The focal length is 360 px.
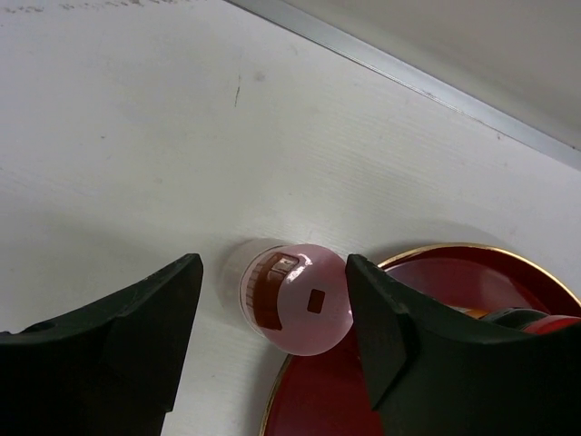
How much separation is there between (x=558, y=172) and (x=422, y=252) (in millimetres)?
180

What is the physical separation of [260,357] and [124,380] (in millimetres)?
176

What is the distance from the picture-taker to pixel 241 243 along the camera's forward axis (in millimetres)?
251

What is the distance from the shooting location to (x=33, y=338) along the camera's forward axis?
6.1 centimetres

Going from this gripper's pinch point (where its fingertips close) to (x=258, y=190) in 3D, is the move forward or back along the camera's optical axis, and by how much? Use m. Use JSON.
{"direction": "forward", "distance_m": 0.108}

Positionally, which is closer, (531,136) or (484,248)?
(484,248)

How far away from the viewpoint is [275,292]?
0.140 m

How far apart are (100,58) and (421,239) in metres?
0.272

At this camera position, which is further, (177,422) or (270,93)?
(270,93)

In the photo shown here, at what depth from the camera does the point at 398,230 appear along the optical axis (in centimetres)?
27.8

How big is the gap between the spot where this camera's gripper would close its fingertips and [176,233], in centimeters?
11.5

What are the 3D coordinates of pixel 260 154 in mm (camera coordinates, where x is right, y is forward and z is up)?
(-17, 260, 50)

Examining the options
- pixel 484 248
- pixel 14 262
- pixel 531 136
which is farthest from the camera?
pixel 531 136

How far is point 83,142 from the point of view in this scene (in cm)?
23.5

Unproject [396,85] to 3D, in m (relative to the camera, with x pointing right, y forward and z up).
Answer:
(0.093, 0.291, 0.114)

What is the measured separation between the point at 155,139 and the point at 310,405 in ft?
0.702

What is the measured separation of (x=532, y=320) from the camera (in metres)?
0.146

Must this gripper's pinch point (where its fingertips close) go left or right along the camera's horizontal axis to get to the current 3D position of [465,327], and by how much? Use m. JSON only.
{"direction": "right", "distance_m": 0.041}

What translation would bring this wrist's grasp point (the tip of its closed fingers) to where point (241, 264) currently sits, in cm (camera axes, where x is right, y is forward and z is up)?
(-2.5, 10.0, -1.3)

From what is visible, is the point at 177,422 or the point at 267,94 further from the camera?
the point at 267,94

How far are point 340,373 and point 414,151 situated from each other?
7.21 inches

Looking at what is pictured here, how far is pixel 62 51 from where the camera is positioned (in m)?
0.238

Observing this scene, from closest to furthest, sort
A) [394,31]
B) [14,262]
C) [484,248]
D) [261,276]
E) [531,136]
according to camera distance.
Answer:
1. [261,276]
2. [14,262]
3. [484,248]
4. [394,31]
5. [531,136]

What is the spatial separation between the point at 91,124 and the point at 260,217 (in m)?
0.131

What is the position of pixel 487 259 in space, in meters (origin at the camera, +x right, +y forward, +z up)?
(0.160, 0.276, -0.028)

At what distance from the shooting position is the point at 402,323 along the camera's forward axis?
0.078 m

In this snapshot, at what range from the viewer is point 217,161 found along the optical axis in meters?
0.253
